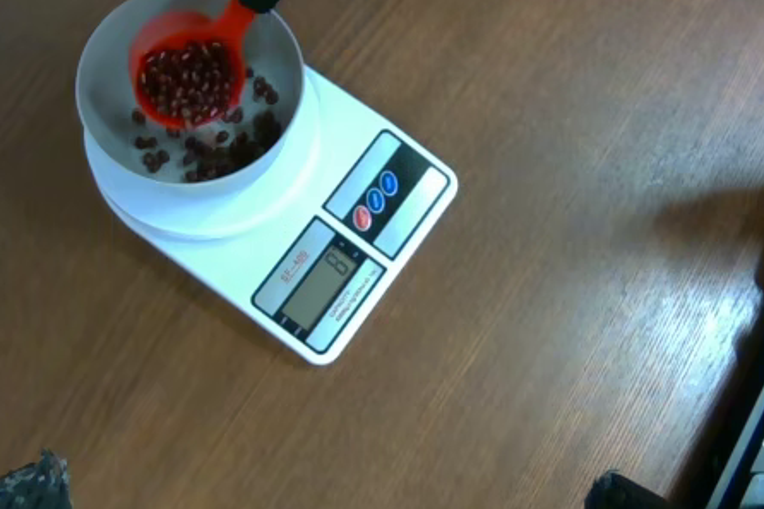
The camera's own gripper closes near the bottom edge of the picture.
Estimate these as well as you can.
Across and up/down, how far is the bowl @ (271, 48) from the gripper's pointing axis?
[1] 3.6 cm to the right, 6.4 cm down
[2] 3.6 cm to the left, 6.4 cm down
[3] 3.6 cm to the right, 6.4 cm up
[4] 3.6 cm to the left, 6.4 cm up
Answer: [4] 3.6 cm to the left, 6.4 cm up
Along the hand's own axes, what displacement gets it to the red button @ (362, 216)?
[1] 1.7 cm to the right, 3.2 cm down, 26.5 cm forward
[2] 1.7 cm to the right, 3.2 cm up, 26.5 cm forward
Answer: [1] 1.7 cm to the right, 3.2 cm down, 26.5 cm forward
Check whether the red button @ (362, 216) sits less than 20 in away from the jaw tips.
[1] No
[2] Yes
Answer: [2] Yes
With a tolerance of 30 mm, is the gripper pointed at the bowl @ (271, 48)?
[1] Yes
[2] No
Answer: [2] No
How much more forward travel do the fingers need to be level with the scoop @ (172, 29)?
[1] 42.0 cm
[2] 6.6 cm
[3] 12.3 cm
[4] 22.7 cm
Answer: [4] 22.7 cm
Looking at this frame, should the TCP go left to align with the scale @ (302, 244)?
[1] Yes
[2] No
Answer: [1] Yes
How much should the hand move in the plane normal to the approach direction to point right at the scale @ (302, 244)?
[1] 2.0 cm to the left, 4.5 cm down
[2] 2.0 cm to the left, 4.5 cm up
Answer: [1] 2.0 cm to the left, 4.5 cm down
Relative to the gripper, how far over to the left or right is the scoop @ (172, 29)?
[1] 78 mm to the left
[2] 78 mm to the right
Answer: [1] 78 mm to the left
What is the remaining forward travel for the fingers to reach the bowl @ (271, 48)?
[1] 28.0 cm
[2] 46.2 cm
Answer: [1] 28.0 cm
